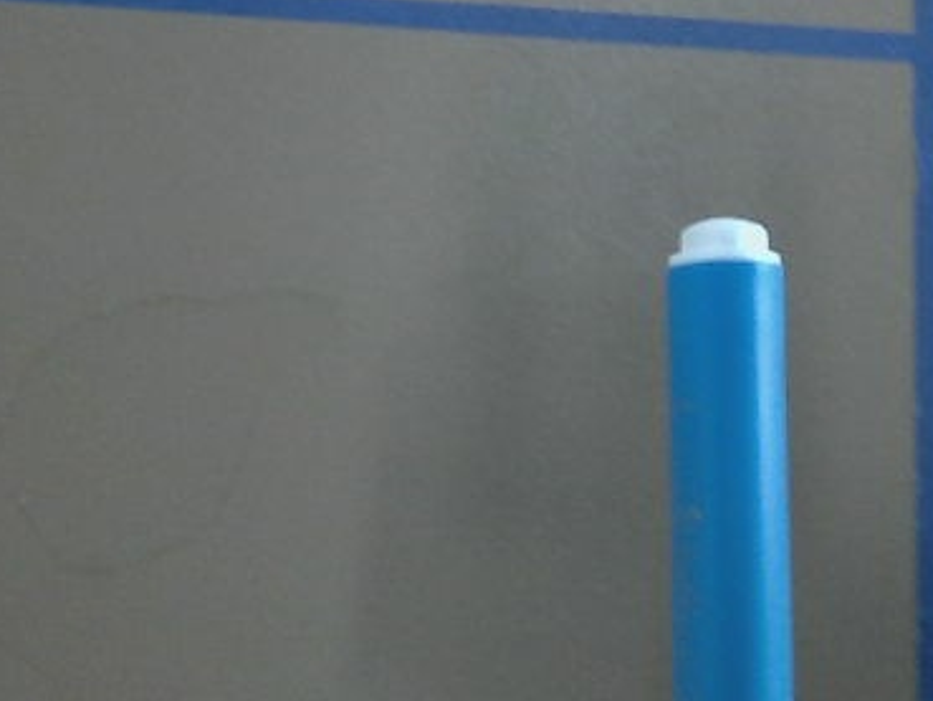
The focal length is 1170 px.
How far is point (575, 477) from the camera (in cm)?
28.9
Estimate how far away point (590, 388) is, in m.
0.298
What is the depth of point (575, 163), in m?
0.323
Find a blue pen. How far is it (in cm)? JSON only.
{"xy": [724, 279], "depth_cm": 15.2}
